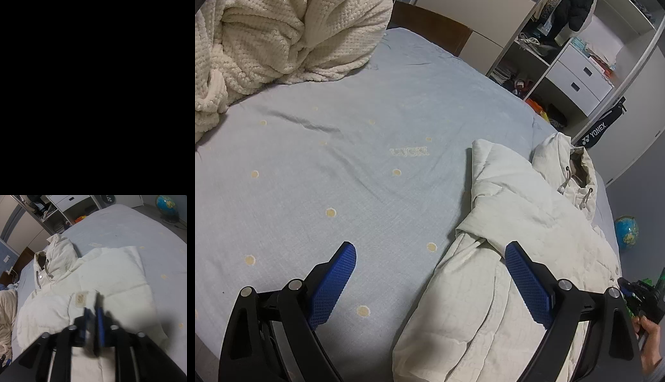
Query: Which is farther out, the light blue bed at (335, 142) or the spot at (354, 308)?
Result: the light blue bed at (335, 142)
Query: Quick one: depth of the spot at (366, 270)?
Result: 186 mm
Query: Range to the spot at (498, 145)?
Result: 393 mm
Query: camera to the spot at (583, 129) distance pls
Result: 1167 mm
